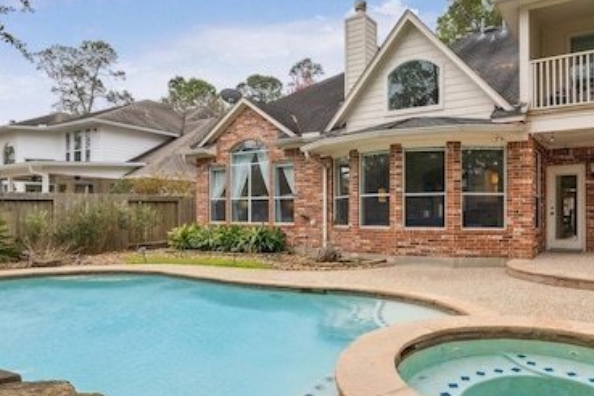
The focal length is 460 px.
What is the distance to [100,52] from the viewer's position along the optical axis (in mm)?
37261

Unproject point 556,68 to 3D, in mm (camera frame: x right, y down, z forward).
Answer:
(5775, -2880, 9228)

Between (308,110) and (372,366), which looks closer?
(372,366)

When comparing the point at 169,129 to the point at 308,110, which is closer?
the point at 308,110

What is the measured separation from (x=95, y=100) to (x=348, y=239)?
107ft

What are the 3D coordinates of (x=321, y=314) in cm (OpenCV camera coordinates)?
(43, 176, 717)

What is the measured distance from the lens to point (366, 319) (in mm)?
6568

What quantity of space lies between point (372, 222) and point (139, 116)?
18985 millimetres

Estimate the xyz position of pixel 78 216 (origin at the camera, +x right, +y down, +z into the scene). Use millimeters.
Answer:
(-5629, 427, 13393)

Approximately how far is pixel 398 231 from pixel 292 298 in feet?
11.3

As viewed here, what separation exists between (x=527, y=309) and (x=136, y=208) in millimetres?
12199

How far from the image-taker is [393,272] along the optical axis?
9.03m

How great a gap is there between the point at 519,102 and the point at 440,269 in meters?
3.94

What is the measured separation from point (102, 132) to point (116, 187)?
3.80 m

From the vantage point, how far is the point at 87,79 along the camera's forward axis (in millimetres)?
37918

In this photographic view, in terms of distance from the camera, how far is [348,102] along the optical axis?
11637mm

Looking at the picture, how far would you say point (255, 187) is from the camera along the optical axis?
47.0 ft

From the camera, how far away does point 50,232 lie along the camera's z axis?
1291 cm

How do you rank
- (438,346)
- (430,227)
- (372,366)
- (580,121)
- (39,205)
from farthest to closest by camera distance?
1. (39,205)
2. (430,227)
3. (580,121)
4. (438,346)
5. (372,366)

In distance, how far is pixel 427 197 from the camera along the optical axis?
9.99 metres

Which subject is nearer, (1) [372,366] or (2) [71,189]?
(1) [372,366]

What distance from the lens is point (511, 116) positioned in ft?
28.8

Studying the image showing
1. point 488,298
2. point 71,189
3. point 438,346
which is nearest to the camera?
point 438,346
